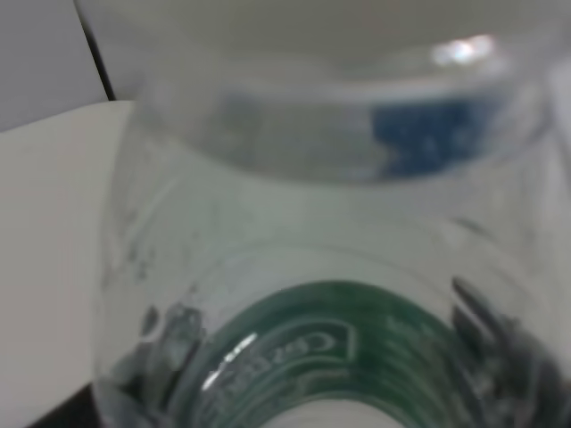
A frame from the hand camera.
Operator: As seen in the photo, which lies farther from the camera: the point at x=37, y=348 or the point at x=32, y=28?
Robot: The point at x=32, y=28 is the farther one.
Operator: What's the 3D distance the point at x=32, y=28 to the point at x=36, y=387?
Robot: I'd say 0.204 meters.
Operator: Would you say the point at x=36, y=387 lies more than 0.3 meters from where the camera is?
Robot: No.
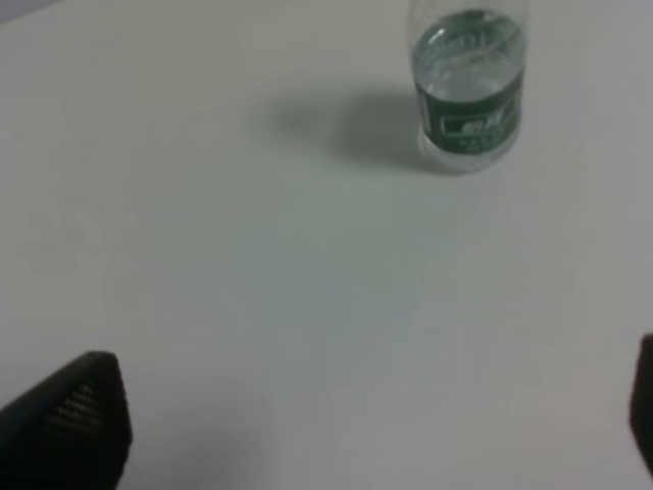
Operator: As seen in the photo, which lies farther from the camera: the point at x=32, y=74 or the point at x=540, y=332?
Robot: The point at x=32, y=74 is the farther one.
Operator: What's the 3D distance the bottle @ x=469, y=93 to the point at x=355, y=27?
Robot: I'd say 0.181 meters.
Operator: Would you say the bottle @ x=469, y=93 lies more than 0.5 meters from where the camera is?
Robot: No.
